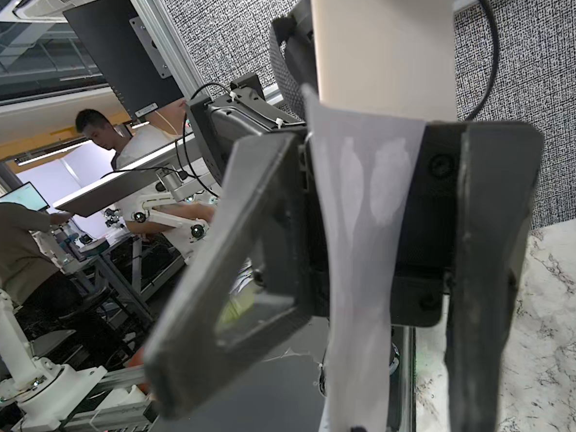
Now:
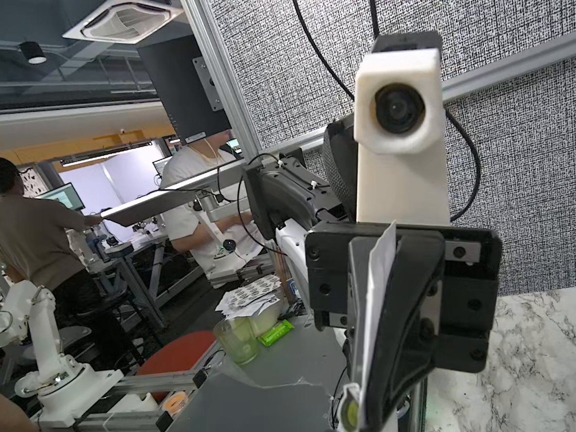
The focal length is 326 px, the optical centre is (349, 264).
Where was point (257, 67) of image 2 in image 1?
[200, 19]
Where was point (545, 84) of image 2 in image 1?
[515, 6]
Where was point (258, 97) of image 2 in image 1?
[206, 55]
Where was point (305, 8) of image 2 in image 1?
out of view
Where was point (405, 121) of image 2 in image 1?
moved
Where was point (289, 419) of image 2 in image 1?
[279, 392]
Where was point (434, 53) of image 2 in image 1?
moved
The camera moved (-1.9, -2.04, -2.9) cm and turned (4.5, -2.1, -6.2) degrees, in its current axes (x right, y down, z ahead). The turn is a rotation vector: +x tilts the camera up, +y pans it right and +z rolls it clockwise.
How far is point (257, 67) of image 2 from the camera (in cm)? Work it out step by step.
Same point in image 1: (200, 19)
Lens distortion: small, but non-square pixels can throw off triangulation
Depth ≈ 68.5 cm
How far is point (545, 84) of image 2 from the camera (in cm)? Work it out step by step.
Same point in image 1: (515, 6)
Lens distortion: small, but non-square pixels can throw off triangulation
Depth ≈ 58.1 cm
